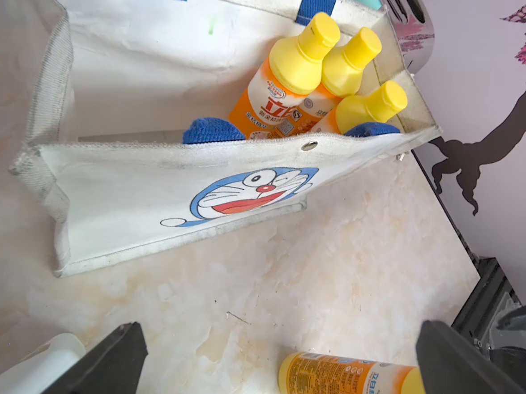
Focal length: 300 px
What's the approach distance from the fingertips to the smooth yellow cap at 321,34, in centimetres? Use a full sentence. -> Along the tool axis, the smooth yellow cap at 321,34 sits beyond the tool tip by 20.1 centimeters.
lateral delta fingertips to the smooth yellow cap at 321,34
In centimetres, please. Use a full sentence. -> To line the gripper up with the smooth yellow cap at 321,34, it needs to move 3.5 centimeters to the right.
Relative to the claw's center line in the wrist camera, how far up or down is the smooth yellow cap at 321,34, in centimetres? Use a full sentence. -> From the hand camera's perspective, the smooth yellow cap at 321,34 is offset from the gripper centerline by 7.1 centimeters up.
